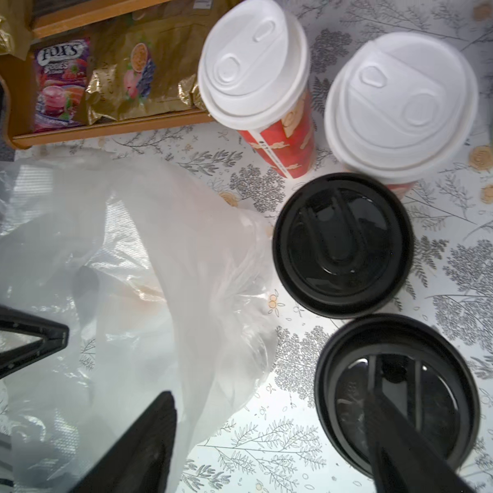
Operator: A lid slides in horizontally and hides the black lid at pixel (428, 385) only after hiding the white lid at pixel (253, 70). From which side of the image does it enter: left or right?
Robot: left
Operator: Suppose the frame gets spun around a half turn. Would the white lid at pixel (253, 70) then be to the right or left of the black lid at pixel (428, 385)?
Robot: right
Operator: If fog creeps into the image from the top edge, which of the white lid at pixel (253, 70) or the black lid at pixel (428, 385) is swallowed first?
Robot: the white lid
